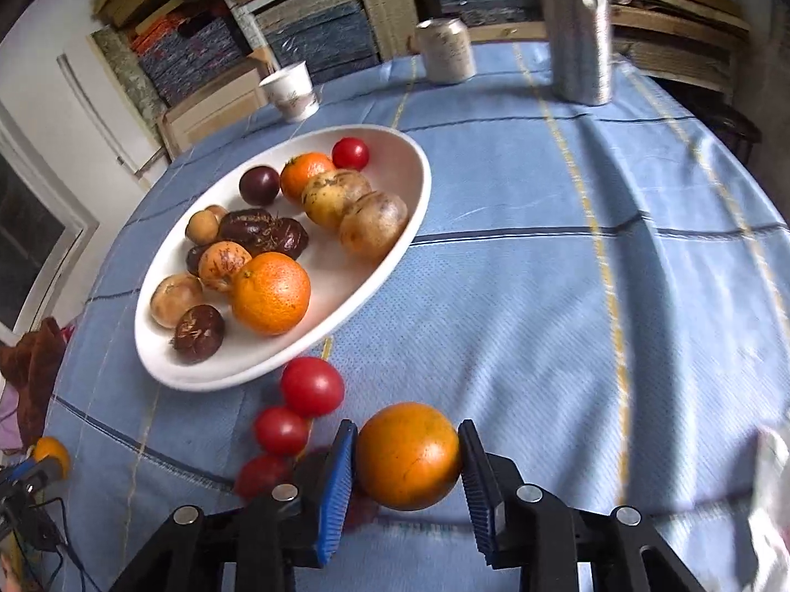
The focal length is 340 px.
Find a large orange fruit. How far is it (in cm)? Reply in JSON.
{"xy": [407, 462], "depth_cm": 9.5}
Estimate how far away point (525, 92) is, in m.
0.285
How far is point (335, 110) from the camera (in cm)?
37.5
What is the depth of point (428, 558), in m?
0.124
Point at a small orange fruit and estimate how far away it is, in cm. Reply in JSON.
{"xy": [301, 169], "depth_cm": 21.9}
